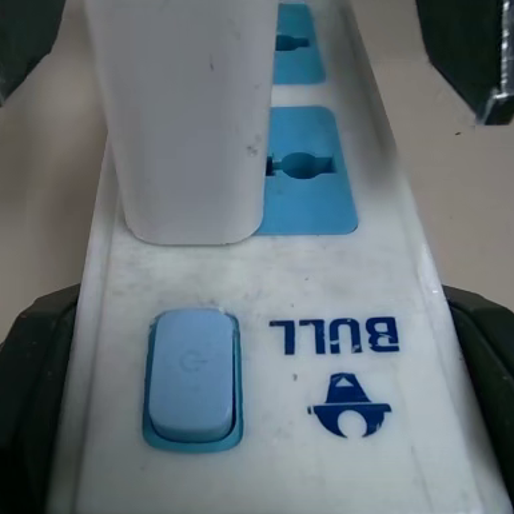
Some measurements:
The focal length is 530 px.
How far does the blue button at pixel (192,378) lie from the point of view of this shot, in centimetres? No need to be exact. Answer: around 7 cm
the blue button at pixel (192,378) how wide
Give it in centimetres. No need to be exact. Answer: around 1 cm
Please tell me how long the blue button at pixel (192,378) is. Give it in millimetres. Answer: around 18 mm
